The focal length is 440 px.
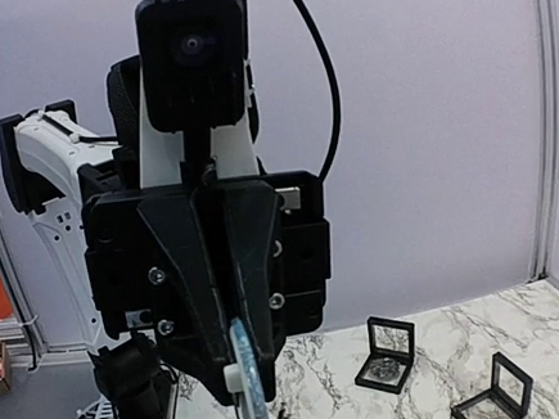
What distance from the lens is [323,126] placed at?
2.261 ft

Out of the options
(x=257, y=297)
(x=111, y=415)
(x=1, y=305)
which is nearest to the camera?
(x=257, y=297)

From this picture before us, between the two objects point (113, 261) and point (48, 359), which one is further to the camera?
point (48, 359)

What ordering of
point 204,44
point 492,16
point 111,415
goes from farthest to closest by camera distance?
point 492,16 > point 111,415 > point 204,44

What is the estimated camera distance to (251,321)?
4.33 inches

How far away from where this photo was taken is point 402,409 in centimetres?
53.5

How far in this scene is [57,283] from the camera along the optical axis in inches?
28.32

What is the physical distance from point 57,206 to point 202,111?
1.310 feet

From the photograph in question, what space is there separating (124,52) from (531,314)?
2.604ft

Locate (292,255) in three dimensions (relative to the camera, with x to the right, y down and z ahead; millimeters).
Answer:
(5, 19, 185)

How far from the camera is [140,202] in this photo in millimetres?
157

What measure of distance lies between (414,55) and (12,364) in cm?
91.9

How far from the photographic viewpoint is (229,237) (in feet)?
0.454

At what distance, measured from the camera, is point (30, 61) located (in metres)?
0.596

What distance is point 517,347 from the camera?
0.602 meters

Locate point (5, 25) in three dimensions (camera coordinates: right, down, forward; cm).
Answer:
(-42.9, -30.0, 57.0)

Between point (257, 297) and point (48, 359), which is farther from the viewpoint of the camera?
point (48, 359)

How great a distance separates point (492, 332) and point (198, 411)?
48.0 cm

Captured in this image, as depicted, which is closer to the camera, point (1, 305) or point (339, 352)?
point (339, 352)

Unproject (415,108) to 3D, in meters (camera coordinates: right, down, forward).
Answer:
(0.227, -0.167, 0.701)

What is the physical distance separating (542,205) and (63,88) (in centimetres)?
89.3

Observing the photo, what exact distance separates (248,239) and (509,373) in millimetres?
539

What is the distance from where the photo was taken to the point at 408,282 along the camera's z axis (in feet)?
2.619
